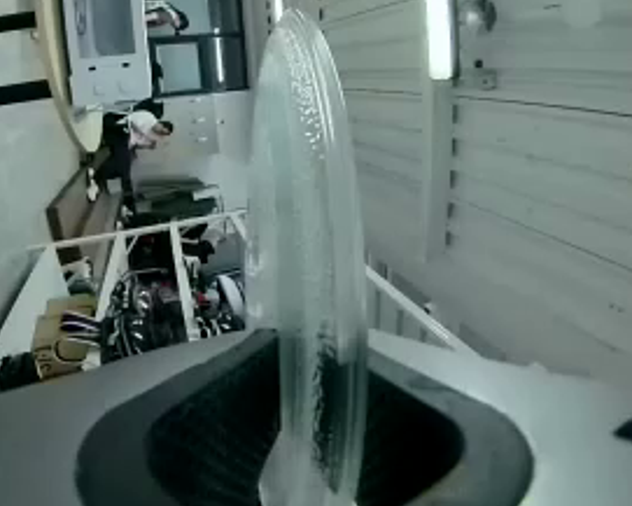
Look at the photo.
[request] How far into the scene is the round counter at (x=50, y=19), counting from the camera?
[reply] 0.75 m
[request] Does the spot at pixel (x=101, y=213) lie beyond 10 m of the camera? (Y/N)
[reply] N
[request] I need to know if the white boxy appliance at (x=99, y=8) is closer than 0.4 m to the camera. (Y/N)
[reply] N
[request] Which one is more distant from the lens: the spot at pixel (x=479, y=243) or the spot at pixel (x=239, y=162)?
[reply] the spot at pixel (x=239, y=162)
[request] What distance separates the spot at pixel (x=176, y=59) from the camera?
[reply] 5.44 m
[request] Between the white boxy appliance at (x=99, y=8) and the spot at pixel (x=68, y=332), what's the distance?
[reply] 1.41 m
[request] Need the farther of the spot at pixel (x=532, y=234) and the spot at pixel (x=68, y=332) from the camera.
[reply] the spot at pixel (x=532, y=234)
